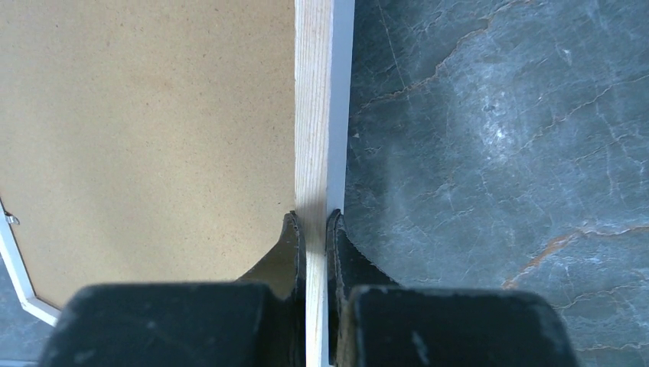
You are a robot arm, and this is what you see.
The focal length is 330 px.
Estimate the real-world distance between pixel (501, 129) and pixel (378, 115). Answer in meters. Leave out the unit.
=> 0.063
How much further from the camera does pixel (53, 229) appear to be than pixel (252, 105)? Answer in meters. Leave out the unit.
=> 0.135
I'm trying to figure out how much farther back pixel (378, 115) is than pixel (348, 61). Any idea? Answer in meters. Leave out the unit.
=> 0.059
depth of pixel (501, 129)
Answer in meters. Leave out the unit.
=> 0.167
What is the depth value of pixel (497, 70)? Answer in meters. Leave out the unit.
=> 0.158
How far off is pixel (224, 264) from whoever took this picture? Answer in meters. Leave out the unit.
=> 0.208
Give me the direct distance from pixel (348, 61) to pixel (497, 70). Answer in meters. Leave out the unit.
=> 0.082
